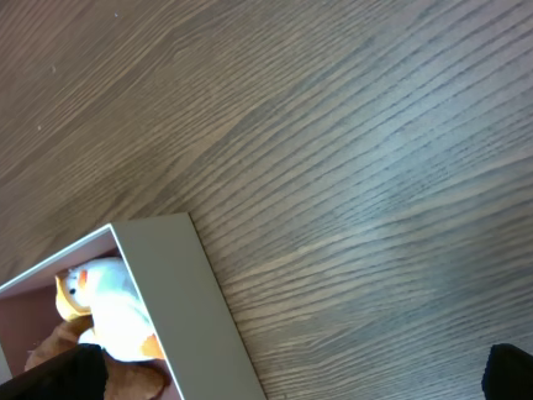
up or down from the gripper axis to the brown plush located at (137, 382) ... down
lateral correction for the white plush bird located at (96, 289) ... left
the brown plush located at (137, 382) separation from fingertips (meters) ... 0.321
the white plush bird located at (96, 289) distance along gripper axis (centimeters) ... 20.9
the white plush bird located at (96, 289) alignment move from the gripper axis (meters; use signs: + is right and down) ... [-0.163, 0.121]
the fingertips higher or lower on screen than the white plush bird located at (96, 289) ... lower
